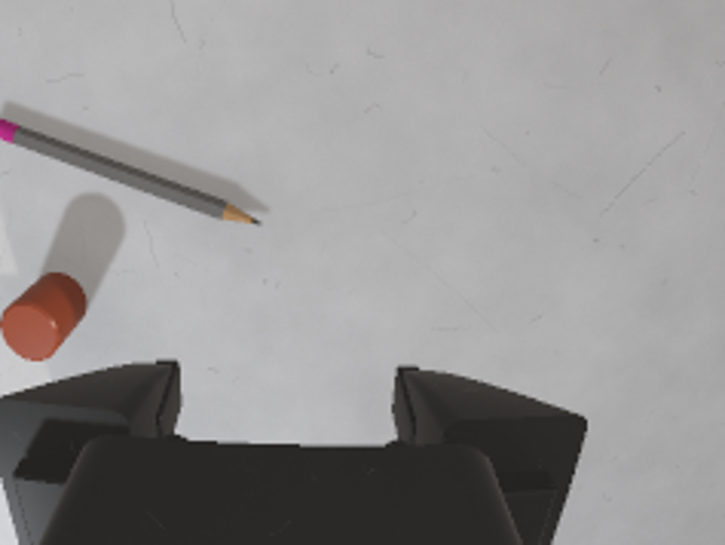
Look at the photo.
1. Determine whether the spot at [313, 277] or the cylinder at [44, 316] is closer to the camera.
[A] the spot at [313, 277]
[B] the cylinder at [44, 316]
B
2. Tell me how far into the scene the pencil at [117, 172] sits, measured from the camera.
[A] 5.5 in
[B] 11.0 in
B
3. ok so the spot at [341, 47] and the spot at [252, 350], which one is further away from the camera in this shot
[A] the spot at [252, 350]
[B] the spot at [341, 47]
A
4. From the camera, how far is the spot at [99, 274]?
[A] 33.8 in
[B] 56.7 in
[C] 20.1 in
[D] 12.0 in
D
